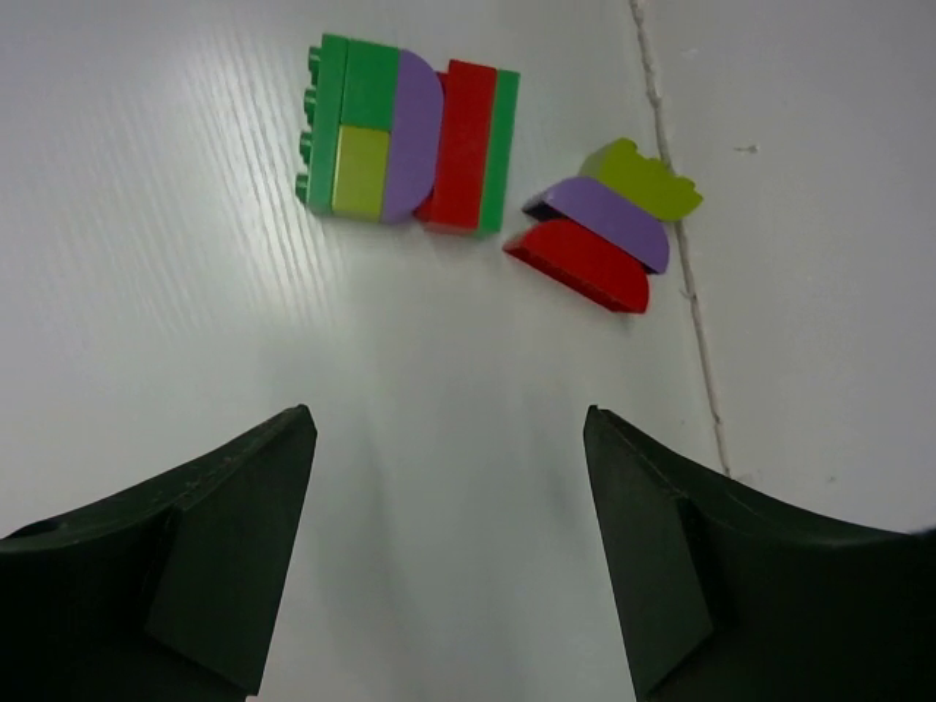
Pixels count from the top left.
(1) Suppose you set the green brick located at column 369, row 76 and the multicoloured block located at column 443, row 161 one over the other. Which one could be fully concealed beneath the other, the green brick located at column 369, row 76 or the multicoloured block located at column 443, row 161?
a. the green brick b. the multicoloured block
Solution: a
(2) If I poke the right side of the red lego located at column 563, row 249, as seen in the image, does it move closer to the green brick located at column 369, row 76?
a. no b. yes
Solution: b
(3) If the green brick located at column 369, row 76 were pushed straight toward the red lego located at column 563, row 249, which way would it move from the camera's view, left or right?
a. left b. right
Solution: b
